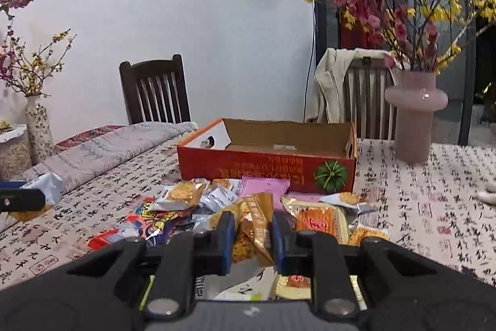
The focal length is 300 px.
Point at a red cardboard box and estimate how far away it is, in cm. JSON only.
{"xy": [317, 167], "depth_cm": 48.9}
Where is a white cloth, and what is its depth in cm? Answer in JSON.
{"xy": [324, 106], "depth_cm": 138.9}
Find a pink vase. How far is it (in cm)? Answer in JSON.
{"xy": [416, 98], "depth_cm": 55.0}
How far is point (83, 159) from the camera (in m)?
0.673
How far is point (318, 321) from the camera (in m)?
0.051
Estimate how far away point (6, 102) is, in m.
0.640
